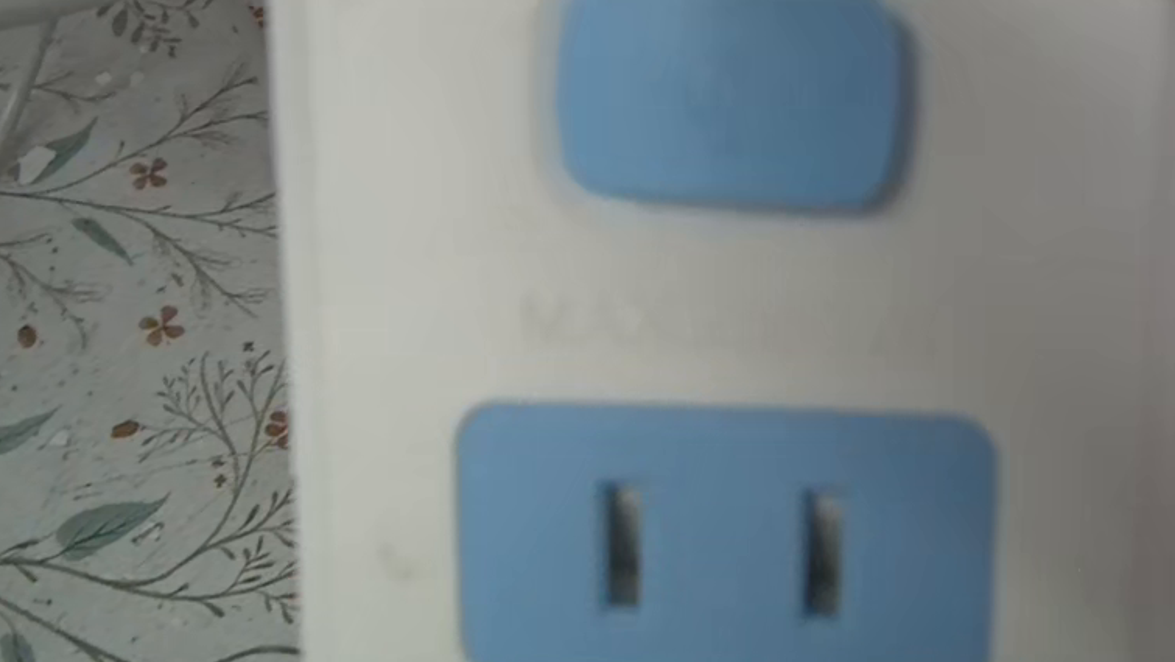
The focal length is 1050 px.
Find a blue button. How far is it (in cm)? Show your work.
Pixel: (730, 83)
Opposite edges: (557, 89), (909, 96)
Apparent span = sqrt((909 - 557)^2 + (96 - 89)^2) = 352 px
Actual span ≈ 2.0 cm
Distance from the camera = focal length * actual span / apparent span = 1050 * 2.0 / 352 = 6.0 cm
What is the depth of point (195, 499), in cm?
34.3
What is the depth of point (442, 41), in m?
0.060
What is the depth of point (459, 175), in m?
0.061
